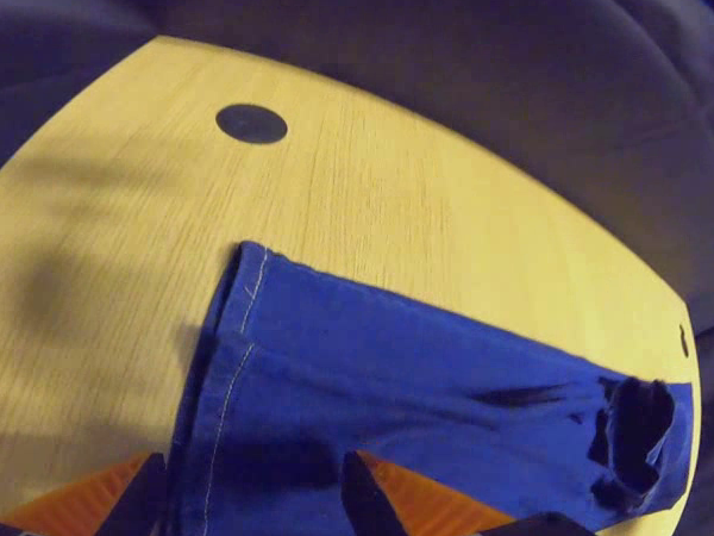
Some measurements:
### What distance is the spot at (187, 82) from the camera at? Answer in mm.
It's roughly 244 mm from the lens.

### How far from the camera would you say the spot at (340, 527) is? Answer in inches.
It's about 5.3 in away.

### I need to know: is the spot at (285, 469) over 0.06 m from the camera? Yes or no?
yes

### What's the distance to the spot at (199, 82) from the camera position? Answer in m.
Estimated at 0.249 m.

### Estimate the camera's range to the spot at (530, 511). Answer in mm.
Maybe 182 mm.

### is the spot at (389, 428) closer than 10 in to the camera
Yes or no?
yes

